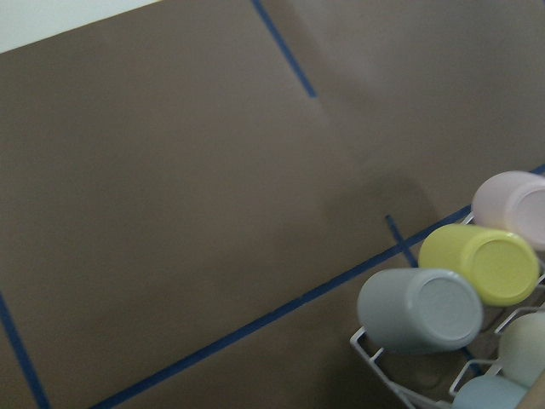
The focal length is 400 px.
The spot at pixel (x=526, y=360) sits 0.33 m from the camera.
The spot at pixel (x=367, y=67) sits 0.50 m from the camera.
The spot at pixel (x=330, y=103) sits 0.48 m from the camera.
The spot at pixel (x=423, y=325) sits 0.27 m from the camera.
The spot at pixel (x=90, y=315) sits 0.39 m from the camera.
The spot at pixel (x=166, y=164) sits 0.44 m from the camera.
